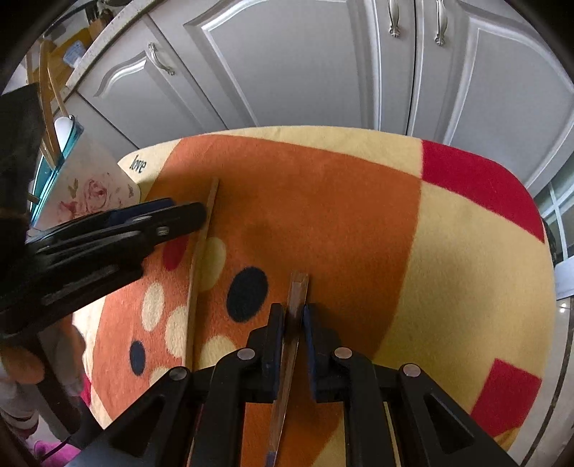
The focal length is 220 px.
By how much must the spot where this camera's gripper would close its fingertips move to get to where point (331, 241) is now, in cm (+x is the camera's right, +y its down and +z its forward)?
(2.5, -4.5, 0.6)

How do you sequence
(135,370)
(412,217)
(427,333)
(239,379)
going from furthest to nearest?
(135,370) > (412,217) > (427,333) > (239,379)

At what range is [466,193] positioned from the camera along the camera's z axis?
0.382ft

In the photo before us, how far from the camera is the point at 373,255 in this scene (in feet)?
0.411

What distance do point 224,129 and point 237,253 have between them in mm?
511

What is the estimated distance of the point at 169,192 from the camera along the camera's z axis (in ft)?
0.639

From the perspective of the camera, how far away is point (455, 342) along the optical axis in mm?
96

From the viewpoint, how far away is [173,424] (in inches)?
1.62

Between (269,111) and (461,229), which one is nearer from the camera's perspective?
(461,229)

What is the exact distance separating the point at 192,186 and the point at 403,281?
18.8cm

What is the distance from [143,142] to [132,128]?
0.087 m

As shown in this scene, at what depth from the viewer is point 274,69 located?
1.005 feet

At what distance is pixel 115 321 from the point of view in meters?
0.170

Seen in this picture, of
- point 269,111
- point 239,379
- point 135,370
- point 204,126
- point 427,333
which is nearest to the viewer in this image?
point 239,379

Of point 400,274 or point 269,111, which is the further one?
point 269,111

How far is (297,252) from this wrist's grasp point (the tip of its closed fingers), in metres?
0.040

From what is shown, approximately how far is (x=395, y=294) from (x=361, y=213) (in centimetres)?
5.5

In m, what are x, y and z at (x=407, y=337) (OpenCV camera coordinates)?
(0.067, 0.046, 0.106)

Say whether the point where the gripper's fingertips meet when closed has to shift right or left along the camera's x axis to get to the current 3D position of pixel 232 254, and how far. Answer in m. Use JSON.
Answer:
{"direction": "left", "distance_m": 0.040}

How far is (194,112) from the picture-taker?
450mm

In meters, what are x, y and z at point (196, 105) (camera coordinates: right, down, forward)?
(-0.231, -0.373, 0.425)

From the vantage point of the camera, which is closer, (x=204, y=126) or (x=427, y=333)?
(x=427, y=333)

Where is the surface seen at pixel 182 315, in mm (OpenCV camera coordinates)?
(-79, 45, 148)

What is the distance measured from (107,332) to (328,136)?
294mm

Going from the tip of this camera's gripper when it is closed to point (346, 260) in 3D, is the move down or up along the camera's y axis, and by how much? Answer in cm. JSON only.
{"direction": "up", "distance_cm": 3.3}

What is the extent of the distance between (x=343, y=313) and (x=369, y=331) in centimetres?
1.8

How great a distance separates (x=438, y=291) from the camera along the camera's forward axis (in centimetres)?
10.8
